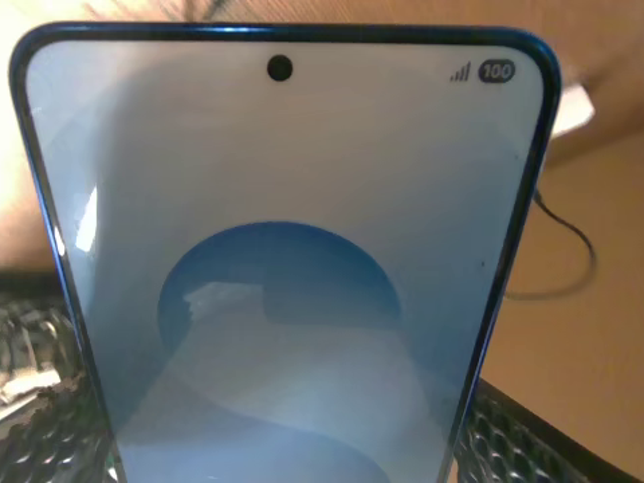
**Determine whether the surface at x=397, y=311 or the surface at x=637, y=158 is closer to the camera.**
surface at x=397, y=311

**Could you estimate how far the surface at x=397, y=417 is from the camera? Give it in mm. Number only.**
86

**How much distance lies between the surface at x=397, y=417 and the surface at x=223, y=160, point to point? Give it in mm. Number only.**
59

